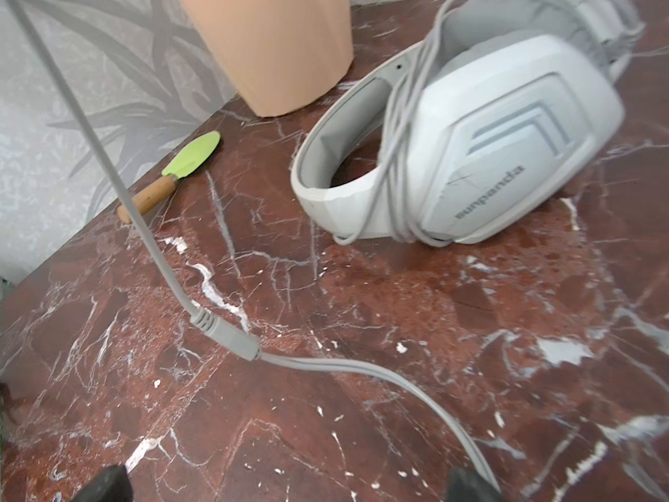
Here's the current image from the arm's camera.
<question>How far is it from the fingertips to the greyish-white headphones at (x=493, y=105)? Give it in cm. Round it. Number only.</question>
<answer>18</answer>
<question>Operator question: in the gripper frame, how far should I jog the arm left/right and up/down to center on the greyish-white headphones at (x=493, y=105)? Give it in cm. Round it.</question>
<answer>10 right, then 8 up</answer>
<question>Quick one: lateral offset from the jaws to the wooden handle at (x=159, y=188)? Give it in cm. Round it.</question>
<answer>15 left</answer>
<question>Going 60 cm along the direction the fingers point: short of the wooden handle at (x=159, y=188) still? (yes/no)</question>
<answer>no</answer>
